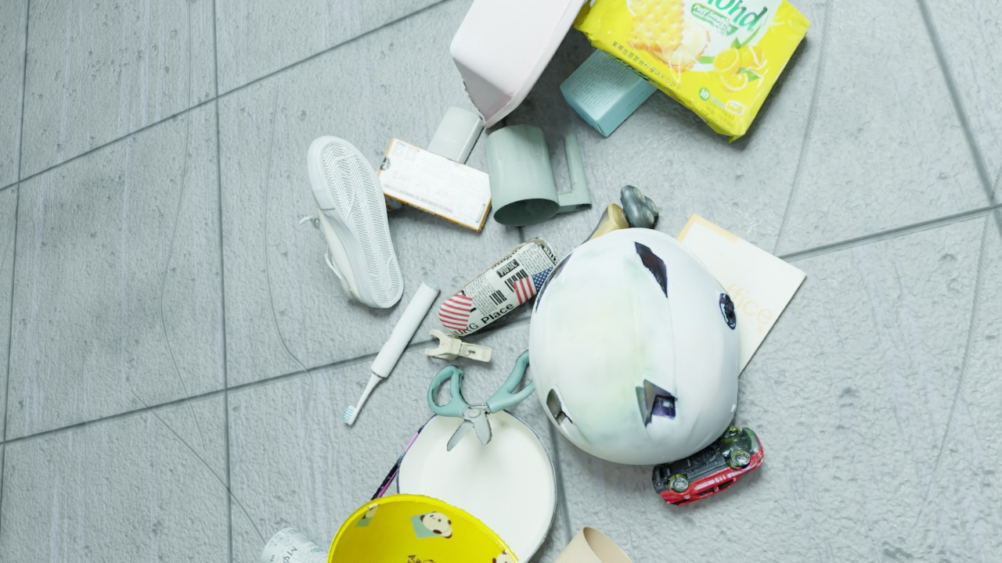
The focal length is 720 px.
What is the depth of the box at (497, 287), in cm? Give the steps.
Edges: (447, 330), (554, 251)
True span ≈ 16.3 cm
Apparent span = √((554 − 447)² + (330 − 251)²) = 133 px
Depth = focal length × true span / apparent span = 720 × 16.3 / 133 = 88.2 cm
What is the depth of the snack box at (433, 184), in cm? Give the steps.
Edges: (381, 163), (490, 205)
True span ≈ 15.4 cm
Apparent span = √((490 − 381)² + (205 − 163)²) = 117 px
Depth = focal length × true span / apparent span = 720 × 15.4 / 117 = 94.8 cm
